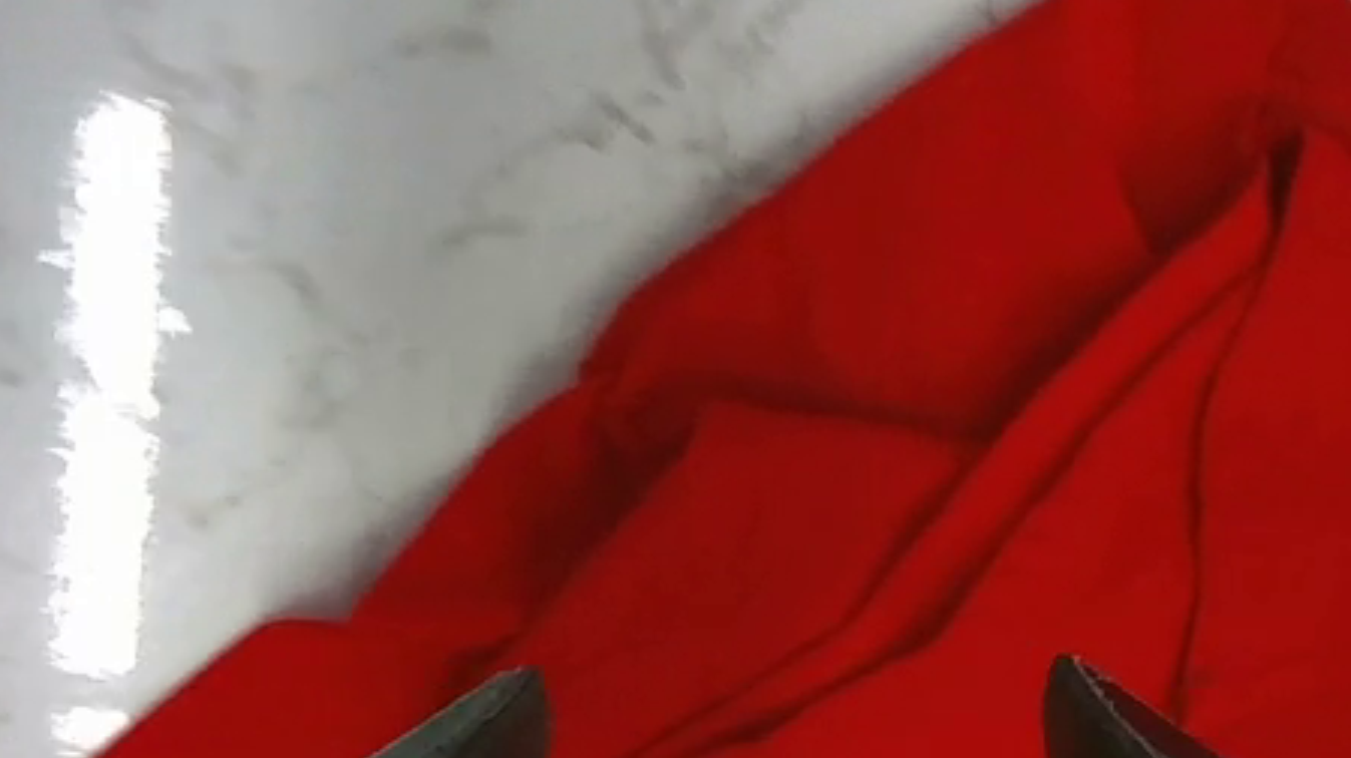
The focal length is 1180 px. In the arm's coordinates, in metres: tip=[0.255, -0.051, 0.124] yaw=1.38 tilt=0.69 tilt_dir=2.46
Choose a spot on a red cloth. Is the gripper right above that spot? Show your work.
Red cloth: at (1177, 350)
Spot straight below the gripper: (615, 509)
Offset right in the picture ≈ 0.131 m
Offset up in the picture ≈ 0.026 m
Picture right, in the arm's axes = (cos(yaw), sin(yaw)) = (cos(1.38), sin(1.38)) = (0.190, 0.982)
Picture up, in the arm's axes = (-sin(yaw), cos(yaw)) = (-0.982, 0.190)
Move = offset right · picture right + offset up · picture up = 0.131 · (0.190, 0.982) + 0.026 · (-0.982, 0.190) = (-0.001, 0.134) m
New position = tip + move = (0.255, -0.051) + (-0.001, 0.134) = (0.254, 0.083) m
Distance to move = √((-0.001)² + 0.134²) = 0.134 m
Lined up (within 0.02 m)? 0.134 ≥ 0.02, so no
